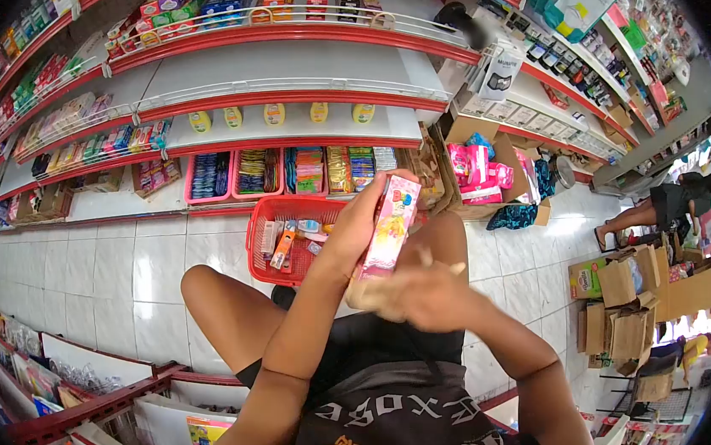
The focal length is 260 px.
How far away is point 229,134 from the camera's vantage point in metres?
0.733

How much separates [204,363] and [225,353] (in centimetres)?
68.3

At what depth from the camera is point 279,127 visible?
0.763 meters

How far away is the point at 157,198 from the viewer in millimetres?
848

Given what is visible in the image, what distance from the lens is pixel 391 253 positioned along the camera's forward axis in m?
0.291

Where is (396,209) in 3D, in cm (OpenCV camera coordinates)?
(4.5, -1.4, 28.1)

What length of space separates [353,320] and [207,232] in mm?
723

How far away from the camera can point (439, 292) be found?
27.4 centimetres

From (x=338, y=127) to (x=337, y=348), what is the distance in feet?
2.176

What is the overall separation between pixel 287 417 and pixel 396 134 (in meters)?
0.831

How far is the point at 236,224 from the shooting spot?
3.245 ft

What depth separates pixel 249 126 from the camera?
74.1 centimetres

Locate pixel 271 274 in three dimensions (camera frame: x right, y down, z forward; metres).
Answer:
(-0.327, 0.201, 0.959)

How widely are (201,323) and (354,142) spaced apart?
708mm

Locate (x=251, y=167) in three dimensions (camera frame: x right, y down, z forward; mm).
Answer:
(-401, -212, 930)

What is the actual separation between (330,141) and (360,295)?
26.24 inches

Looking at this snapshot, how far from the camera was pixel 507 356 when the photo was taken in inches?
12.38

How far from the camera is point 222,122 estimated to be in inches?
28.61
